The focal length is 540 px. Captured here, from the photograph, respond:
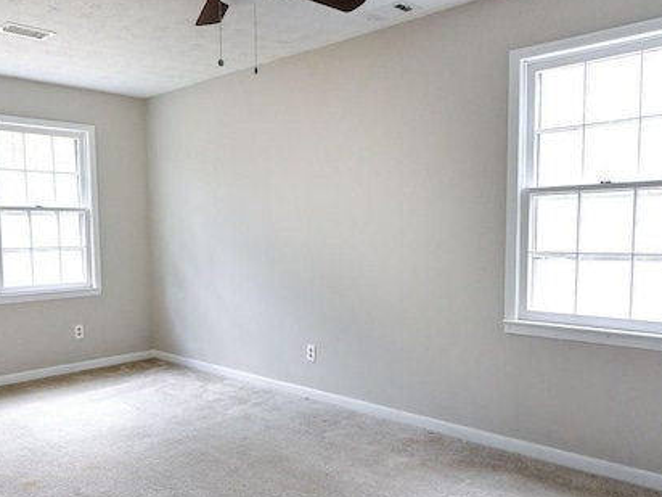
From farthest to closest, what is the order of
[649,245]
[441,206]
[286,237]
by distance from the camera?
[286,237], [441,206], [649,245]

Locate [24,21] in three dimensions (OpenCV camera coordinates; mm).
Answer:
(-1956, -1446, 3336)

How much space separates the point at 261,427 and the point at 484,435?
4.74 ft

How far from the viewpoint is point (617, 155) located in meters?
3.07

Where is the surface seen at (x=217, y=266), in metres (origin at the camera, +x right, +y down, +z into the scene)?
(-1.07, 0.17, 5.01)

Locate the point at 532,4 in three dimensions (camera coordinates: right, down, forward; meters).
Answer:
(1.12, -1.37, 3.25)

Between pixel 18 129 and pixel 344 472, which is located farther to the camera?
pixel 18 129

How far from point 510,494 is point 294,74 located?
10.7 feet

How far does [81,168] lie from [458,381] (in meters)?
4.02

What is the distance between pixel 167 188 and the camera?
5.45 meters

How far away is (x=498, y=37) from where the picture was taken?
11.0 feet

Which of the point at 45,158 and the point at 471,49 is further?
the point at 45,158

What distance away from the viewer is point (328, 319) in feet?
13.8

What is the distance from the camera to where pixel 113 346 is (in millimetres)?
5388

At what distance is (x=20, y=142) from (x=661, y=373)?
511 cm

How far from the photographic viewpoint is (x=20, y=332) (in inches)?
184

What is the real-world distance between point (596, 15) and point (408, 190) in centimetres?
138

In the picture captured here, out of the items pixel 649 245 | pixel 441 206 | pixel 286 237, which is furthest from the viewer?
pixel 286 237

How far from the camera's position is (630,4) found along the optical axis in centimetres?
296

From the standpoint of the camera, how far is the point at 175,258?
5417 millimetres

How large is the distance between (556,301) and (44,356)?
4352 mm

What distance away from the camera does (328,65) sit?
4127 mm

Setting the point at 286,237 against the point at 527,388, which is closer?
the point at 527,388
